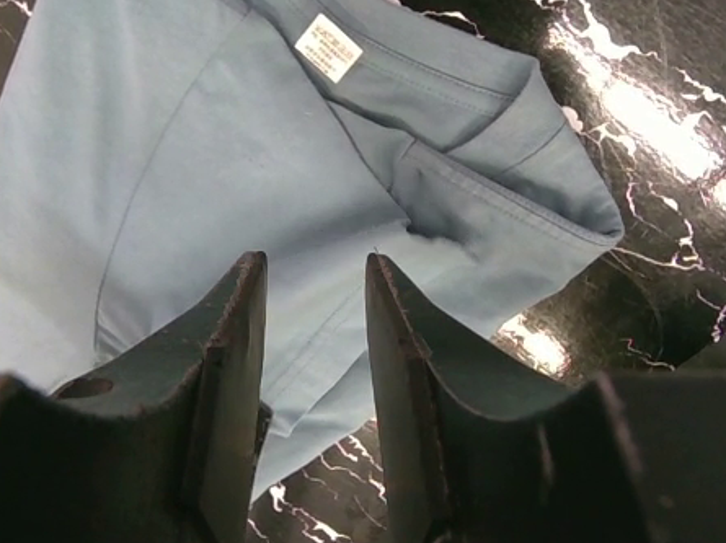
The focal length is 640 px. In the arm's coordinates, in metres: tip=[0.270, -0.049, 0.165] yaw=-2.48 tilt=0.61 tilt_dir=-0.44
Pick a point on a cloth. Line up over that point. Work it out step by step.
Cloth: pixel (163, 142)
Going straight down, the gripper lands at: (420, 121)
Error right in the picture ≈ -0.132 m
Error up in the picture ≈ -0.019 m
Picture right, in the arm's axes = (cos(yaw), sin(yaw)) = (cos(-2.48), sin(-2.48)) = (-0.789, -0.614)
Picture up, in the arm's axes = (-sin(yaw), cos(yaw)) = (0.614, -0.789)
Move = error right × picture right + error up × picture up = -0.132 × (-0.789, -0.614) + (-0.019) × (0.614, -0.789) = (0.092, 0.096) m
New position = tip + move = (0.270, -0.049) + (0.092, 0.096) = (0.362, 0.047) m
Length of the move = √(0.092² + 0.096²) = 0.133 m
Already lined up (within 0.02 m)? 0.133 ≥ 0.02, so no
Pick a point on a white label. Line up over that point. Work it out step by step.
White label: pixel (323, 44)
Going straight down, the gripper lands at: (420, 121)
Error right in the picture ≈ -0.043 m
Error up in the picture ≈ 0.034 m
Picture right, in the arm's axes = (cos(yaw), sin(yaw)) = (cos(-2.48), sin(-2.48)) = (-0.789, -0.614)
Picture up, in the arm's axes = (-sin(yaw), cos(yaw)) = (0.614, -0.789)
Move = error right × picture right + error up × picture up = -0.043 × (-0.789, -0.614) + 0.034 × (0.614, -0.789) = (0.055, 0.000) m
New position = tip + move = (0.270, -0.049) + (0.055, 0.000) = (0.325, -0.049) m
Length of the move = √(0.055² + 0.000²) = 0.055 m
Already lined up (within 0.02 m)? 0.055 ≥ 0.02, so no
